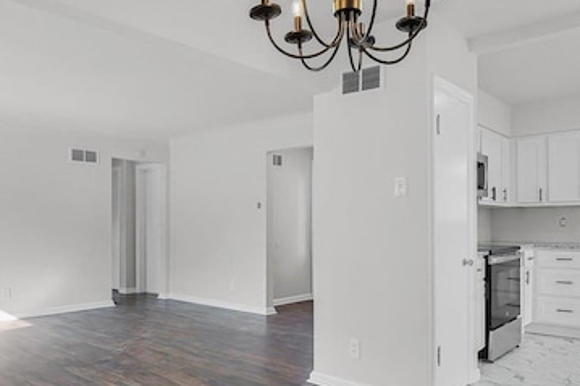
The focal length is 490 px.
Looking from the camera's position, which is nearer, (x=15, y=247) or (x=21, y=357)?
(x=21, y=357)

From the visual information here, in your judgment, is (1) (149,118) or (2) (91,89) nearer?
(2) (91,89)

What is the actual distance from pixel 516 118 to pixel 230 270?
4.13 metres

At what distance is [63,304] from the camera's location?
6.60 meters

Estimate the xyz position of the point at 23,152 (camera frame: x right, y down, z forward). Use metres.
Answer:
(-3.45, -0.50, 6.37)

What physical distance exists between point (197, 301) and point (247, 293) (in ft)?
3.44

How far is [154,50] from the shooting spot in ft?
12.5

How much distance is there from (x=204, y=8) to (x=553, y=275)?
4258mm

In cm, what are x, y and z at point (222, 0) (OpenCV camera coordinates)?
(-41, -114, 309)

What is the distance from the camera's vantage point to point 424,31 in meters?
3.18

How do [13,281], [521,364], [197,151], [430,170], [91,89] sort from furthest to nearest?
[197,151] → [13,281] → [91,89] → [521,364] → [430,170]

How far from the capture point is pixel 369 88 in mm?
3394

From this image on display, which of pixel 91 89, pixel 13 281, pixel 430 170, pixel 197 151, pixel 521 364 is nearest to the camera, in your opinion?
pixel 430 170

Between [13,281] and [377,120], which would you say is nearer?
[377,120]

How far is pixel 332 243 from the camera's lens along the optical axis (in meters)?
3.52

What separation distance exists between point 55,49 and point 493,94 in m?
4.23

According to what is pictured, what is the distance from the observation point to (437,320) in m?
3.07

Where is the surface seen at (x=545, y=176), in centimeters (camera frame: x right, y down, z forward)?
(285, -16, 559)

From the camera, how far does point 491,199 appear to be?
518 cm

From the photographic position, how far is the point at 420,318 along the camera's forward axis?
3035mm

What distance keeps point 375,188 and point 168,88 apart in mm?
2485

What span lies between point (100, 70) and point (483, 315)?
3.81 meters

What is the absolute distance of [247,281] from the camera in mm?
6687
